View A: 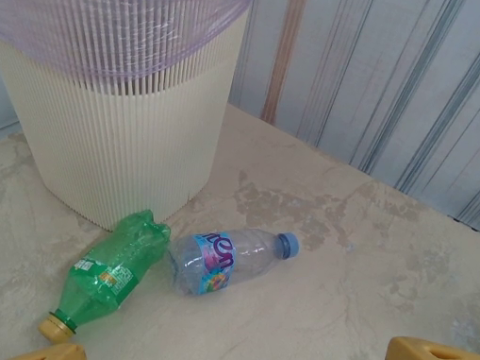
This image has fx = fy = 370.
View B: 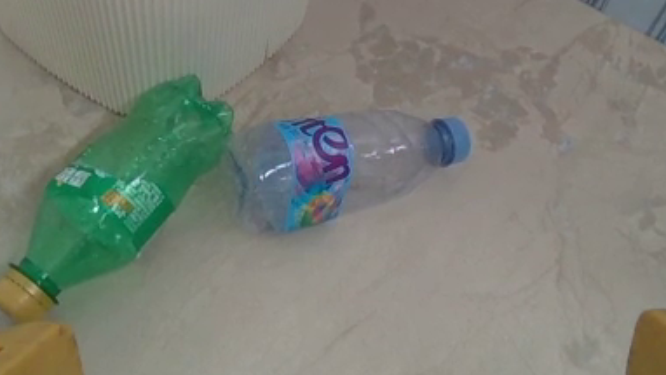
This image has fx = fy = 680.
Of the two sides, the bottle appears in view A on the left.
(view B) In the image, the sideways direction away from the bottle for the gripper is right.
